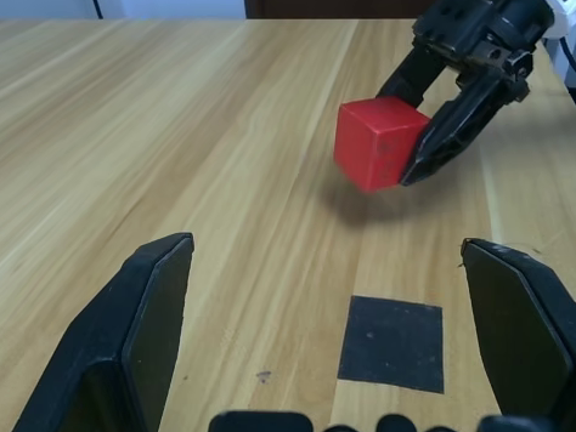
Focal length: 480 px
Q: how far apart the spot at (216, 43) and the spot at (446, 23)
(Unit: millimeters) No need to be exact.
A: 456
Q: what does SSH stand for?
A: Secure Shell
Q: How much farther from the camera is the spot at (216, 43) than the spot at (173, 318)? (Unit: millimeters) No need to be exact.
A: 575
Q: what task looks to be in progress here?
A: A robot gripper seems to be moving or handing over a red cube above a table.
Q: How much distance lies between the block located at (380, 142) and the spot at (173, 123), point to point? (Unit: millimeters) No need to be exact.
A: 265
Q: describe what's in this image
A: A wrist or gripper camera view of a light wood table with a flat dark square on it, black gripper fingers at the edges, and another black gripper holding a red cube at the upper right.
